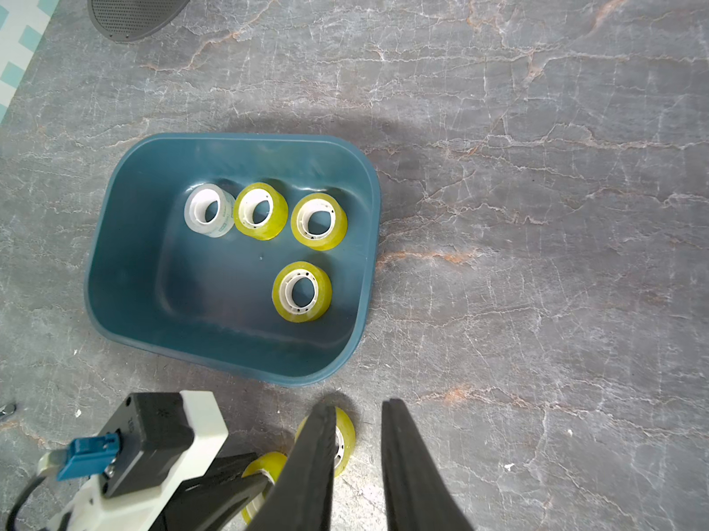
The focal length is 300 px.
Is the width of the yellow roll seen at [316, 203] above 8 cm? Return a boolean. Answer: False
